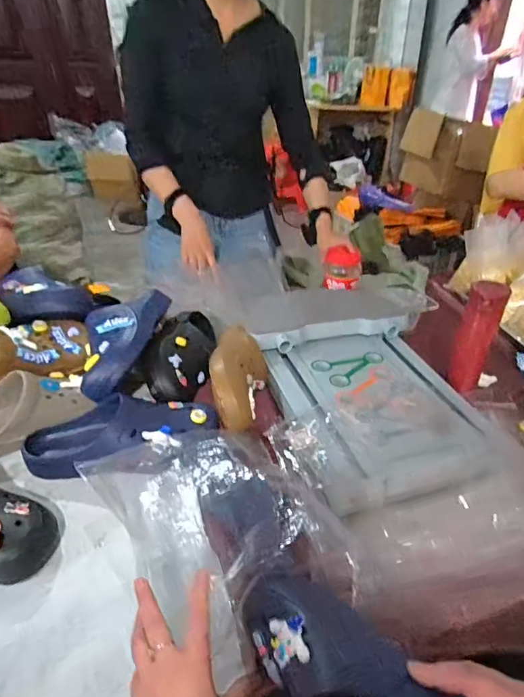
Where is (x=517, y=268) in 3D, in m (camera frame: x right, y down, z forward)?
(0.667, -0.202, 1.232)

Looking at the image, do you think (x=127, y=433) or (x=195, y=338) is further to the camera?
(x=195, y=338)

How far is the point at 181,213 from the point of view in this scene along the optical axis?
1.252 meters

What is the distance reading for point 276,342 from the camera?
0.892 metres

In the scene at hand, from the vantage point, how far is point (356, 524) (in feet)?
1.983

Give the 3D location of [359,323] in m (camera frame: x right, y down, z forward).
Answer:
(0.200, -0.045, 0.967)

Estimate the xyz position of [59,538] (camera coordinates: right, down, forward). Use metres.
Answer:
(-0.265, 0.252, 0.601)

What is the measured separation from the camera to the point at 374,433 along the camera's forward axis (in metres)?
0.704

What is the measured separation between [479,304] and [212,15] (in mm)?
920

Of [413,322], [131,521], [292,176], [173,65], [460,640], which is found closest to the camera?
[460,640]

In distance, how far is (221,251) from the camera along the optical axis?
4.506 feet

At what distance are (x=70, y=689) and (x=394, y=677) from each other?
350mm

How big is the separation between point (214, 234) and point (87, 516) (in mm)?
900

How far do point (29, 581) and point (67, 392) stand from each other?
1.064ft

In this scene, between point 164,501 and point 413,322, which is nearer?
point 164,501

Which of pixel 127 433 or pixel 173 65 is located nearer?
pixel 127 433

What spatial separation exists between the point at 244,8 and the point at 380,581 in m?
1.297

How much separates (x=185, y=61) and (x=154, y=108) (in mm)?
127

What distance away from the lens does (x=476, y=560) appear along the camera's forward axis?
21.65 inches

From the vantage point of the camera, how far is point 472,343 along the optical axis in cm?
87.1

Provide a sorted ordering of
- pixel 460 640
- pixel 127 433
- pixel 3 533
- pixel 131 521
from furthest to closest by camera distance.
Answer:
pixel 127 433 → pixel 131 521 → pixel 3 533 → pixel 460 640

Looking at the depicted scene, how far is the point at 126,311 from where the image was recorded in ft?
2.805

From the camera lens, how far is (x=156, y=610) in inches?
16.19
